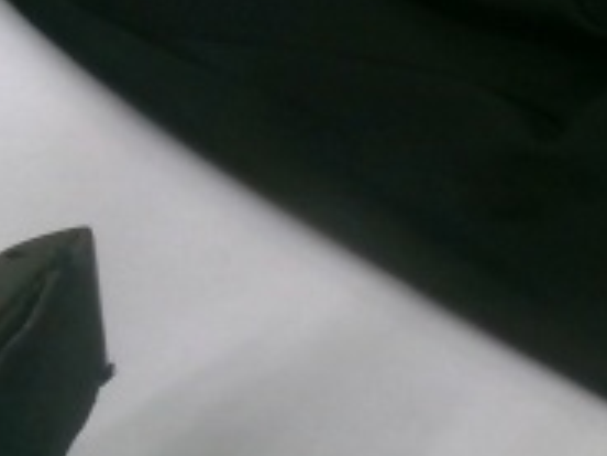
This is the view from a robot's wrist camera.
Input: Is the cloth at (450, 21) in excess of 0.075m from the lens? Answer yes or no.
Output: Yes
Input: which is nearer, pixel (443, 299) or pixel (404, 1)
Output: Pixel (443, 299)
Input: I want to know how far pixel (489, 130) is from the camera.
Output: 0.167m
